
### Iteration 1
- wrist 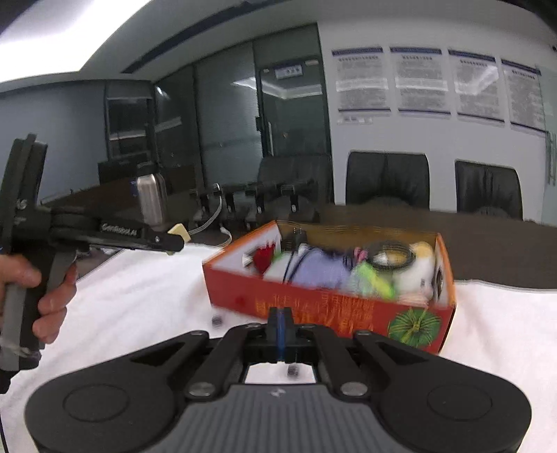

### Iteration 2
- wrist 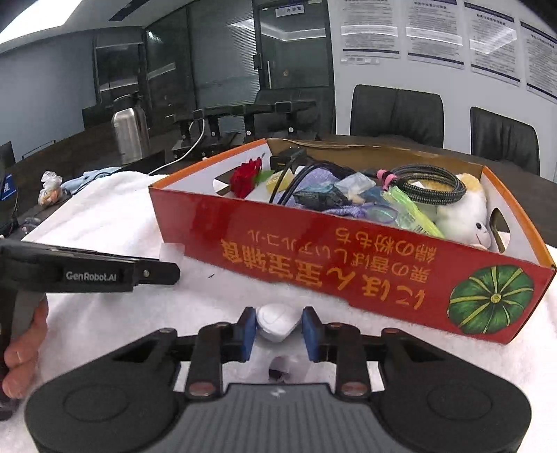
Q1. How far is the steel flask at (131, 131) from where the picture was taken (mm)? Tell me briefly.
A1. Around 740 mm.

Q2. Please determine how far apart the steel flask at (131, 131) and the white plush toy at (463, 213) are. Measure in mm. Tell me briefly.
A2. Around 971 mm.

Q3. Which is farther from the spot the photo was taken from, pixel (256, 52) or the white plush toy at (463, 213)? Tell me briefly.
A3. Pixel (256, 52), by depth.

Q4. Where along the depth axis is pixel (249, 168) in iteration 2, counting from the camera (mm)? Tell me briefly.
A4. The depth is 281 mm.

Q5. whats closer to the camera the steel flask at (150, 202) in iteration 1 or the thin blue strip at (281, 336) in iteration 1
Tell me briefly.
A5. The thin blue strip.

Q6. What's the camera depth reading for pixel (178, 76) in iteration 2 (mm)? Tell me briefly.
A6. 2991 mm from the camera.

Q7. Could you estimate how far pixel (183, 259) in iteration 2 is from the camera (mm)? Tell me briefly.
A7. Approximately 238 mm.

